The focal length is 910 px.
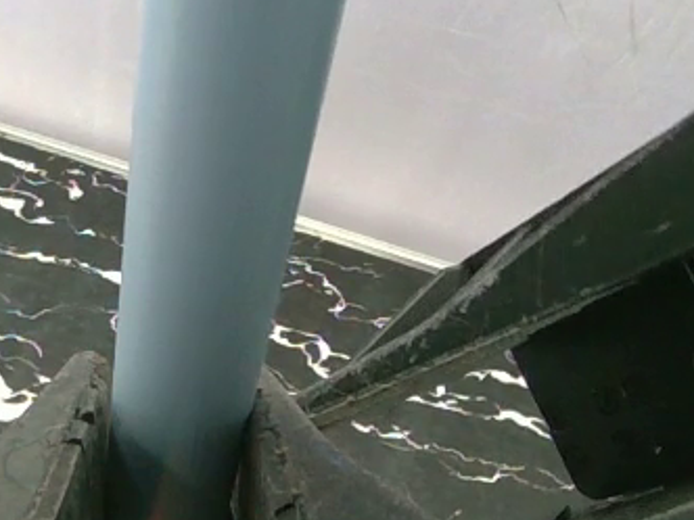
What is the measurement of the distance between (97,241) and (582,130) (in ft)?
1.10

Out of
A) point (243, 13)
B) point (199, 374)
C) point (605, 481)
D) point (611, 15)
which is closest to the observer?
point (243, 13)

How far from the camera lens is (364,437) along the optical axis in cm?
53.7

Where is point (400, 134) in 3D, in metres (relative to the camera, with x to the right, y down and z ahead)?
(0.035, -0.090, 0.668)

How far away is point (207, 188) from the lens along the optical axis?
8.8cm

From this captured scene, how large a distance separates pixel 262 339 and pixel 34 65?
66.1cm

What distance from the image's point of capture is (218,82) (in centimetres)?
8.1

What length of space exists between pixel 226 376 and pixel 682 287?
0.339 feet

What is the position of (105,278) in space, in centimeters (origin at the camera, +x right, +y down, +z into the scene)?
(-16.1, 1.2, 58.6)

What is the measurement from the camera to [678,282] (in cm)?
17.6

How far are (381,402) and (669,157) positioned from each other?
6.3 cm

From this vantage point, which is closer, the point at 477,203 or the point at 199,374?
the point at 199,374

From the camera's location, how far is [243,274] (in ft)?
0.31

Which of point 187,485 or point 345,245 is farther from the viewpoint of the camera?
point 345,245

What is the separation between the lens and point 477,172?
2.211 ft

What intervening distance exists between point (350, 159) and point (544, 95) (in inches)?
5.69

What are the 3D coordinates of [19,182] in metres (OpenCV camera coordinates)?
(-0.242, -0.058, 0.642)

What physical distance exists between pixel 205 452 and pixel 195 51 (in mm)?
53

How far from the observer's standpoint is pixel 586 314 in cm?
19.2

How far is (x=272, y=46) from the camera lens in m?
0.08

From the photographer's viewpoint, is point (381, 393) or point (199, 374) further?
point (381, 393)

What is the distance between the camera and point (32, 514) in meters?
0.08

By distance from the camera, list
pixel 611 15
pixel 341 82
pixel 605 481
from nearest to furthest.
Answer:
1. pixel 605 481
2. pixel 611 15
3. pixel 341 82
